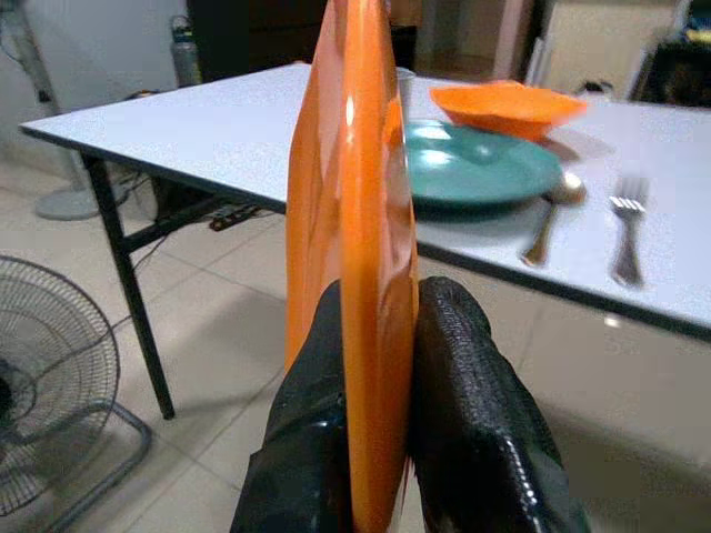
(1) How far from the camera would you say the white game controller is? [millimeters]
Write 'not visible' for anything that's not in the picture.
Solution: not visible
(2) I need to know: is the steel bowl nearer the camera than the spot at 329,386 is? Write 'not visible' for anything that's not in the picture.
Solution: not visible
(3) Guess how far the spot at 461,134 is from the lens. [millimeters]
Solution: 529
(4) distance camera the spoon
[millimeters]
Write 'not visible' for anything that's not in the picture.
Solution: 402
